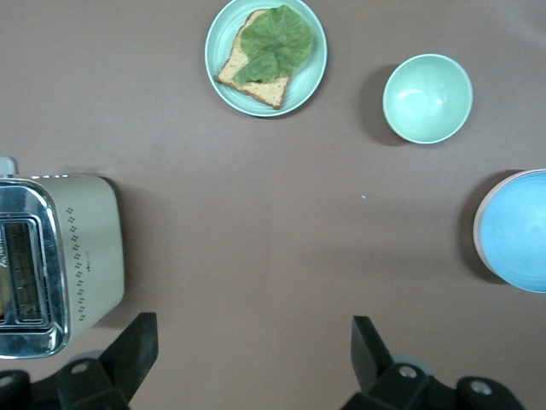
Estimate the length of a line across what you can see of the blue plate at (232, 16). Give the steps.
Physical span ~ 20.0 cm
Edge pixels: (205, 58), (326, 58)
Apparent span = 326 - 205 = 121 px
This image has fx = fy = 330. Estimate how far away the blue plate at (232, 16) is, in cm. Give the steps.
Depth = focal length * physical span / apparent span = 330 * 20.0 / 121 = 54.5 cm
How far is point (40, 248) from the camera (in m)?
0.441
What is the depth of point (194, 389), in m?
0.634
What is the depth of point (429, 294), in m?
0.591
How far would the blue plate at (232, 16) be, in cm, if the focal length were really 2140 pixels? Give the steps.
Depth = focal length * physical span / apparent span = 2140 * 20.0 / 121 = 353.7 cm
